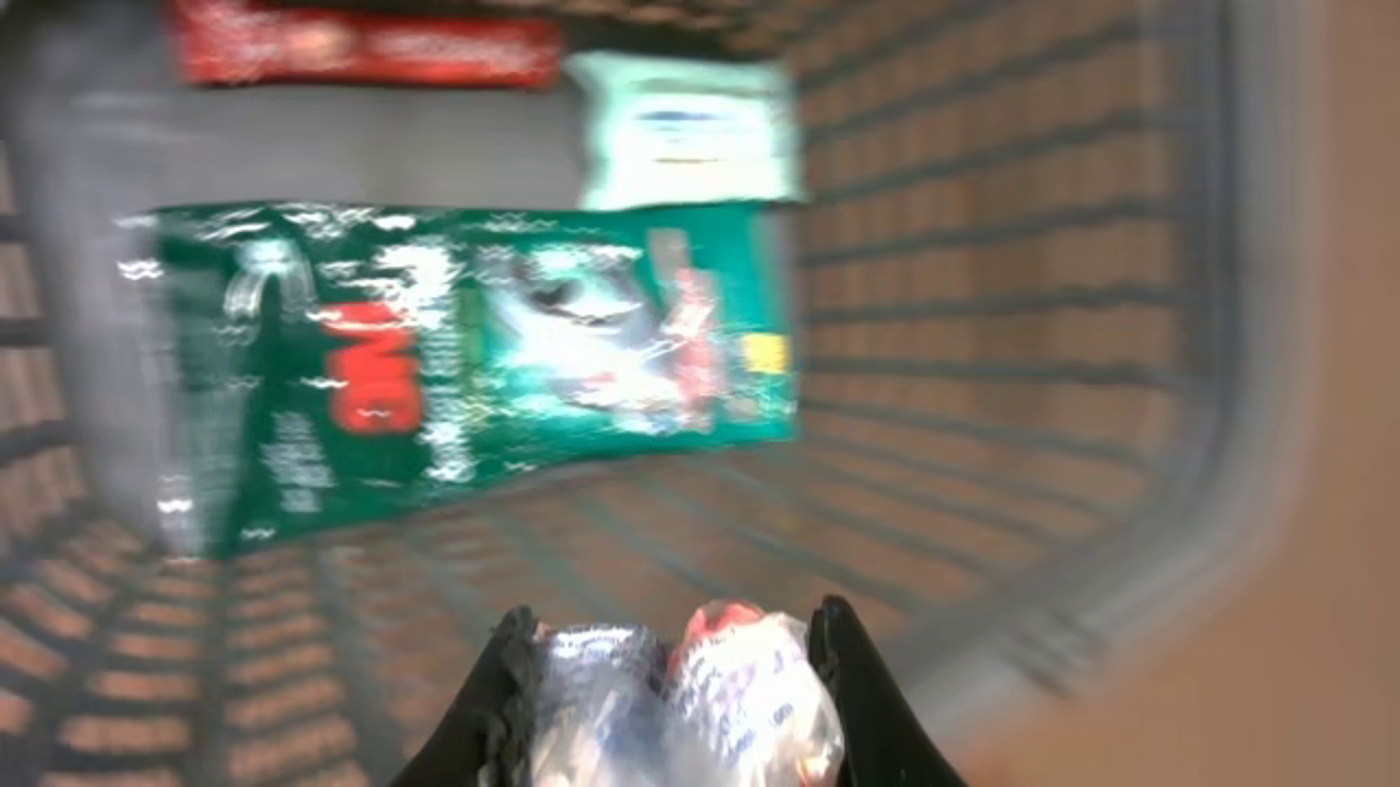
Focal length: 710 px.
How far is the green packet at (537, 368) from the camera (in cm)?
33.4
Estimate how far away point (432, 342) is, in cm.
31.8
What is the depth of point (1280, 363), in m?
0.263
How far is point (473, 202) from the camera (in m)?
0.337
